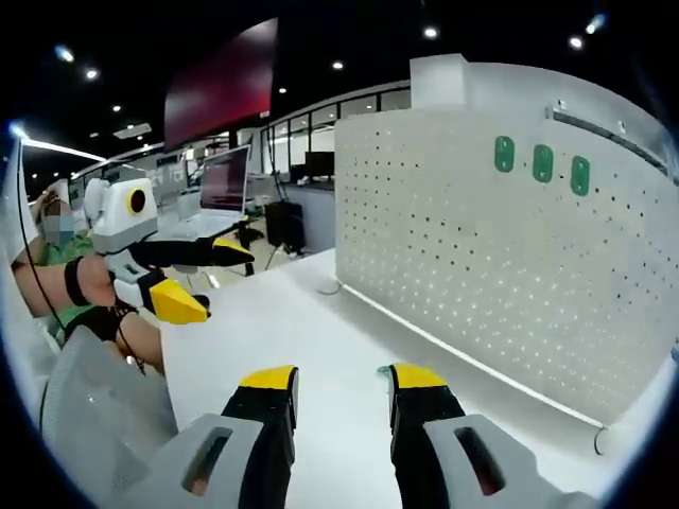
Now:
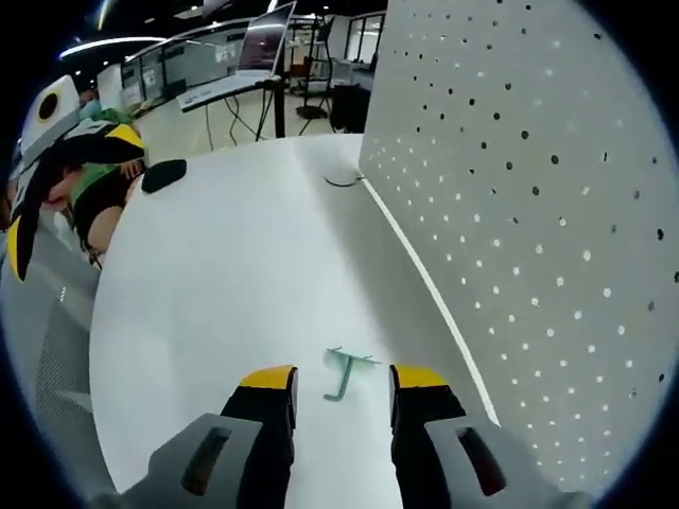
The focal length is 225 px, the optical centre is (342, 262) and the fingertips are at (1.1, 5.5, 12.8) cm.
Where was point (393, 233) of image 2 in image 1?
[386, 316]
